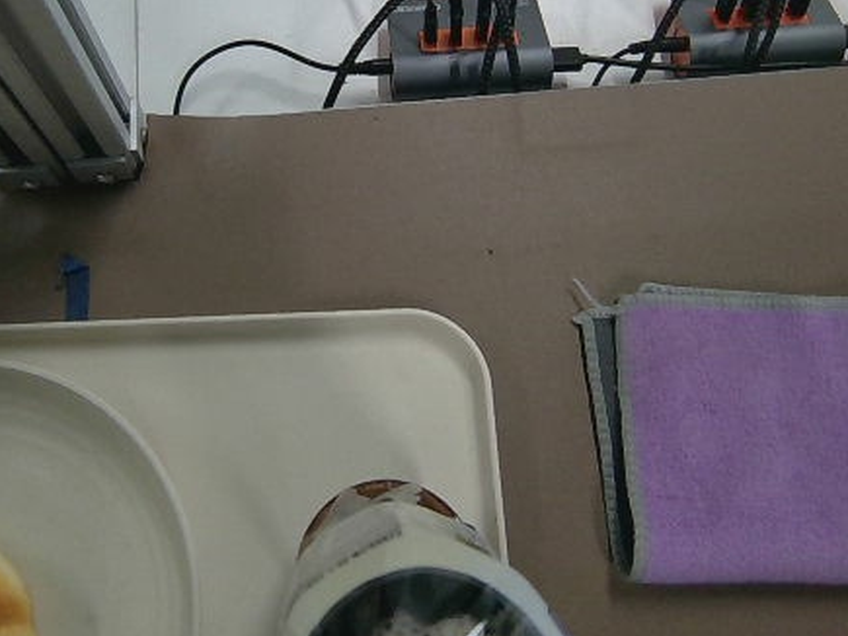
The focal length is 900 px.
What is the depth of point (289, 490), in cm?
36.9
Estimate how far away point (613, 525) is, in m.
0.364
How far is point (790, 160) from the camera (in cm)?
42.3
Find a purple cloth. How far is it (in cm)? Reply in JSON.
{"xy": [780, 451], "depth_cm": 36.3}
